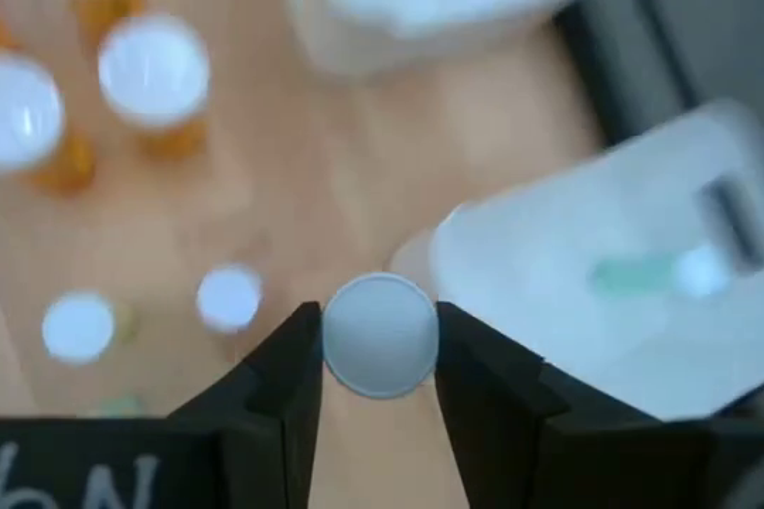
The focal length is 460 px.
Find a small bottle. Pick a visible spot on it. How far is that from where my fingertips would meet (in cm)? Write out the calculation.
Where the fingertips would meet: at (371, 333), depth ≈ 10.9 cm
Small bottle: at (153, 61), depth ≈ 19.2 cm
Ahead = object depth - fingertip depth = 19.2 - 10.9 = 8.3 cm
Right of the fingertips ≈ -8.4 cm
Down from the fingertips ≈ -10.0 cm
Straight-line distance = sqrt(ahead^2 + right^2 + down^2) = sqrt(8.3^2 + (-8.4)^2 + (-10.0)^2) = 15.5 cm
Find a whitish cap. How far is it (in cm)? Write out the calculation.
Position in the image: (78, 323)
Edges: (79, 291), (79, 364)
Apparent size = 364 - 291 = 73 px
Actual size ≈ 2.8 cm
Depth = focal length * actual size / apparent size = 460 * 2.8 / 73 = 17.6 cm
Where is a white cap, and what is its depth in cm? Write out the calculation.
Position in the image: (379, 318)
Edges: (380, 273), (380, 398)
Apparent size = 398 - 273 = 125 px
Actual size ≈ 2.5 cm
Depth = focal length * actual size / apparent size = 460 * 2.5 / 125 = 9.2 cm
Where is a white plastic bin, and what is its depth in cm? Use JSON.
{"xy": [364, 36], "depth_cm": 22.9}
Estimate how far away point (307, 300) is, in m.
0.263
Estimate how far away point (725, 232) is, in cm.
26.9
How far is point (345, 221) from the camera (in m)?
0.274
